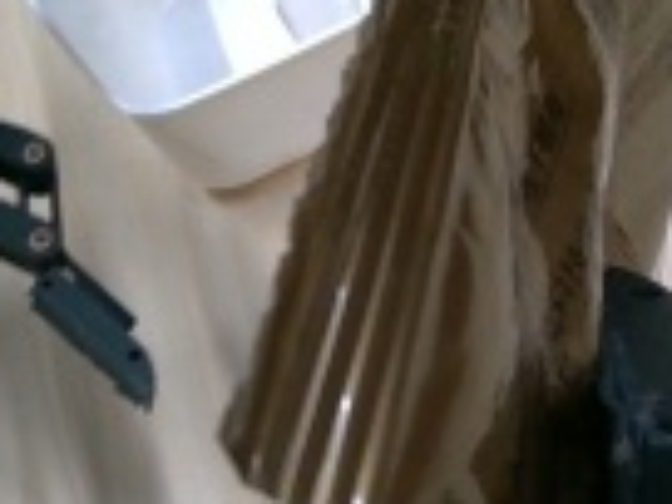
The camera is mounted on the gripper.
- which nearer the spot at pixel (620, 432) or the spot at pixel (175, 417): The spot at pixel (620, 432)
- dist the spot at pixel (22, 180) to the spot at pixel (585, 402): 21.3cm
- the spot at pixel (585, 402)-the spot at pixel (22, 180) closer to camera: The spot at pixel (585, 402)
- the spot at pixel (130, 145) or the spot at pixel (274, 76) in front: The spot at pixel (274, 76)
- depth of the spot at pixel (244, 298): 34.5cm
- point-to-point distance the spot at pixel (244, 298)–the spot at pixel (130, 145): 9.8cm
